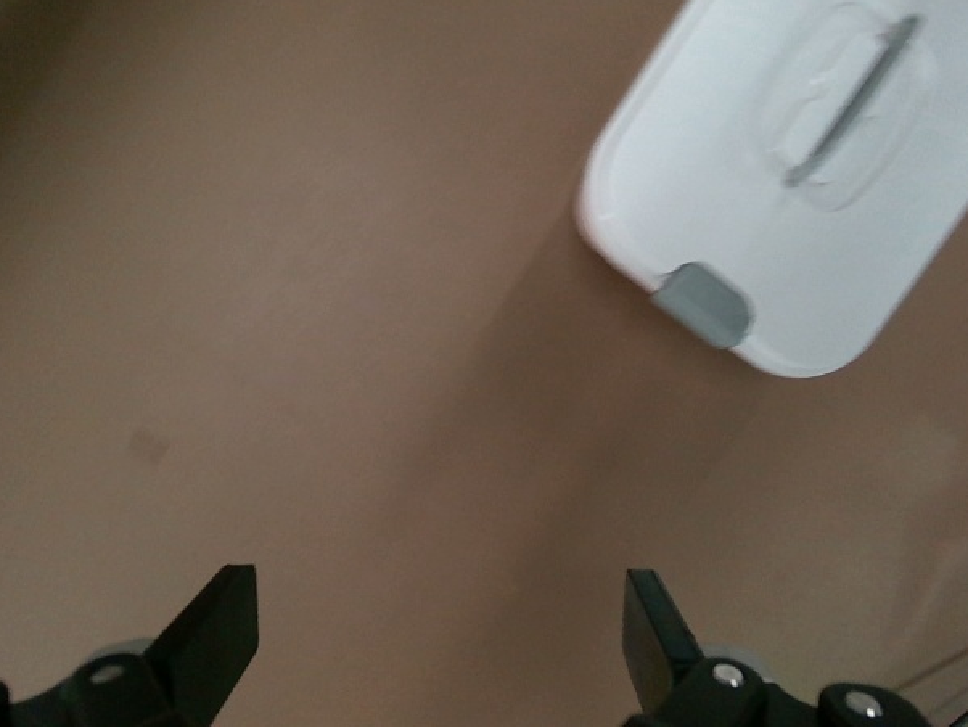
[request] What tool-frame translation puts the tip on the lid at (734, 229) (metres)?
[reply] right: 0.176 m, up: 0.119 m and forward: 0.259 m
